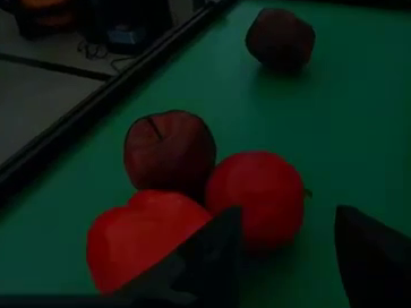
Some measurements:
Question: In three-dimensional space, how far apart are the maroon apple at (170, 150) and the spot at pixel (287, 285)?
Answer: 0.121 m

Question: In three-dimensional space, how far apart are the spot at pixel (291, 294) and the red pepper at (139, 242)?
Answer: 0.106 m

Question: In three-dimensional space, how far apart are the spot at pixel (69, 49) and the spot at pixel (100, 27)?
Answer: 0.304 m

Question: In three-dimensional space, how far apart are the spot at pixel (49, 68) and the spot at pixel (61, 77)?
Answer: 0.176 m

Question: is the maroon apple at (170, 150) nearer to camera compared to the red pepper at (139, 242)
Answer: no

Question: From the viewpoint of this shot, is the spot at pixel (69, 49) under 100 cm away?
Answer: no

